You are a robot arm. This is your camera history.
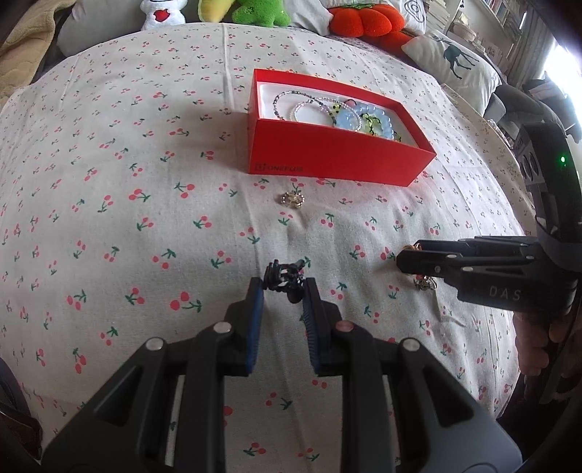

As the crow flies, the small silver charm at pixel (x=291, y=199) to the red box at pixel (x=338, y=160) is 53 millimeters.
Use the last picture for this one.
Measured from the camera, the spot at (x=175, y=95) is 203 millimeters away.
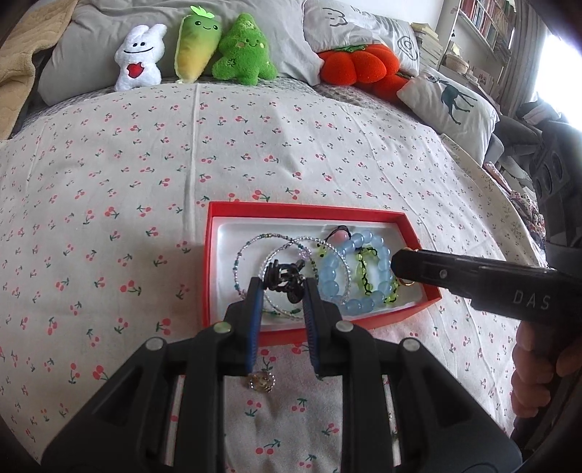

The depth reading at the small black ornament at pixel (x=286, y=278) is 121 millimeters.
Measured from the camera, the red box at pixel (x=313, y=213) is 176 millimeters away.
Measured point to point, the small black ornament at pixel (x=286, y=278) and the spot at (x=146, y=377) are 87 millimeters apart.
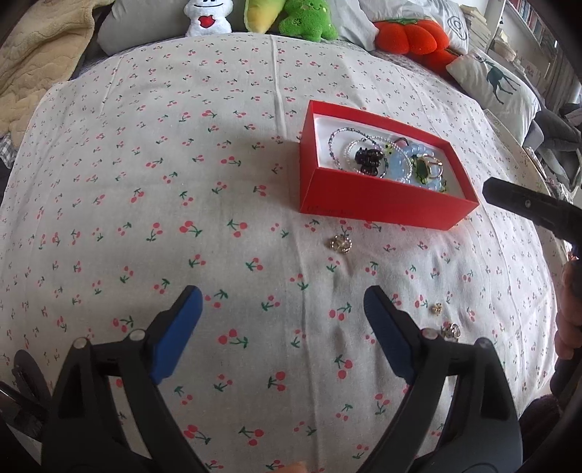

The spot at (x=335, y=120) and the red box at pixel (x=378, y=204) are 91 millimeters apart.
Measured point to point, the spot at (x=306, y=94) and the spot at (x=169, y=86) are 205 millimeters apart.
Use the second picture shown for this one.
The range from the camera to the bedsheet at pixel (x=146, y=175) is 216 millimeters.
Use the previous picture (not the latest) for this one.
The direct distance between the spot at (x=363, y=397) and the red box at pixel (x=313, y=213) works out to 143 millimeters.
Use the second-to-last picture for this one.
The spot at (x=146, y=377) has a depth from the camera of 47 millimeters.
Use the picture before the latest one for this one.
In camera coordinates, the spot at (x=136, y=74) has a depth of 318 millimeters.
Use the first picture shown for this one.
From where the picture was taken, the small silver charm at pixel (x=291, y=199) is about 174 millimeters away.
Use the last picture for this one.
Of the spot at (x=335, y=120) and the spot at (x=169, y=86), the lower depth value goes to the spot at (x=335, y=120).
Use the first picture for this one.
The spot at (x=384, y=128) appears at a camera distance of 190 millimeters.
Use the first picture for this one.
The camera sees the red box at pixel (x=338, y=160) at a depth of 178 millimeters.
